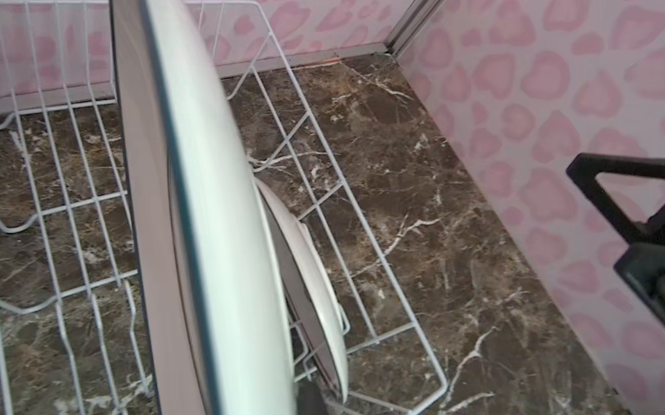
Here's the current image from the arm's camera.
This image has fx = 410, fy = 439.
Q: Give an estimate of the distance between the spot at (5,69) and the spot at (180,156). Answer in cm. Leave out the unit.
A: 49.2
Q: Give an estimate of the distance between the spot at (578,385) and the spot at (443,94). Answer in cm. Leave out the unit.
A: 48.8
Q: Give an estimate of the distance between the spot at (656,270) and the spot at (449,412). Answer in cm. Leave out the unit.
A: 14.3
